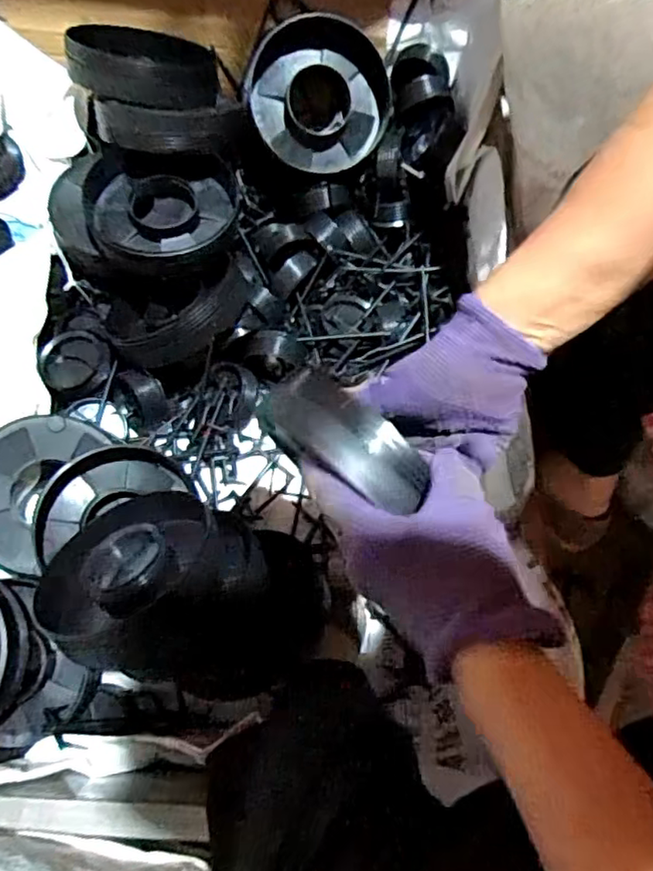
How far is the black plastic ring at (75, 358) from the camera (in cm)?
66.6
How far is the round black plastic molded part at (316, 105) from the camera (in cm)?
70.8
